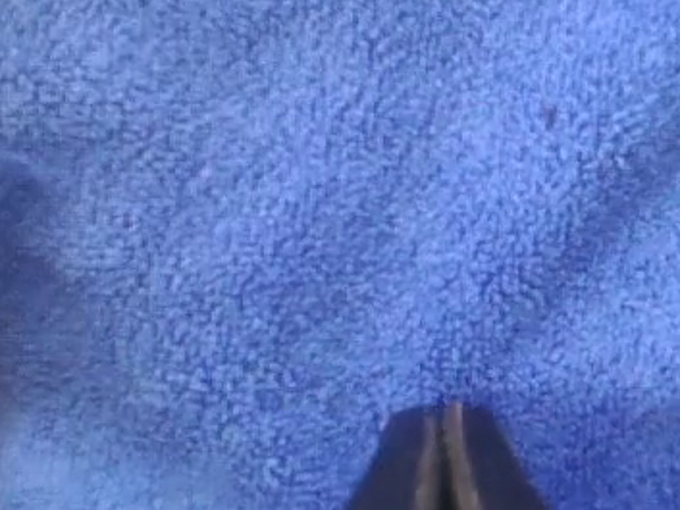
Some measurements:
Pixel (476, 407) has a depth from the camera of 120 mm.
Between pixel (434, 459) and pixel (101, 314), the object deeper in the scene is pixel (101, 314).
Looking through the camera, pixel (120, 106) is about 125 mm away.
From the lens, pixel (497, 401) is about 121 mm away.
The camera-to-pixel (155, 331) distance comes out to 126 mm.
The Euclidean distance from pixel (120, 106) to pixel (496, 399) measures 61 mm.
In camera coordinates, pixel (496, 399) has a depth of 121 mm.
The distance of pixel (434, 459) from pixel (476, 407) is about 20 mm.
